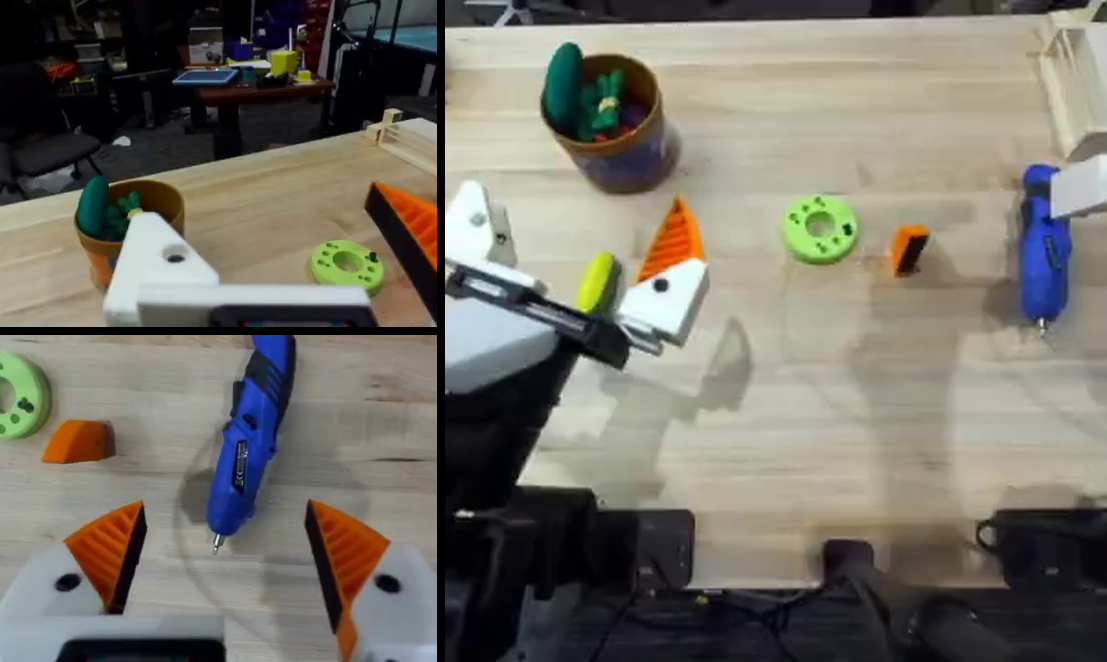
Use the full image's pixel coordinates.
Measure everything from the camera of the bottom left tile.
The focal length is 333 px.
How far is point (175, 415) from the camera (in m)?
0.351
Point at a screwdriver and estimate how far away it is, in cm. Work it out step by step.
Position in the image: (247, 435)
Edge pixels: (222, 434), (275, 448)
Size in the image = √((275 - 222)² + (448 - 434)²) = 55 px
Real size ≈ 5.2 cm
Depth = focal length · real size / size in the image = 333 · 5.2 / 55 = 31.5 cm
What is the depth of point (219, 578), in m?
0.374
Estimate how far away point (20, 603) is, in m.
0.111
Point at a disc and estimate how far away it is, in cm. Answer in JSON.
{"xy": [4, 395], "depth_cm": 35.7}
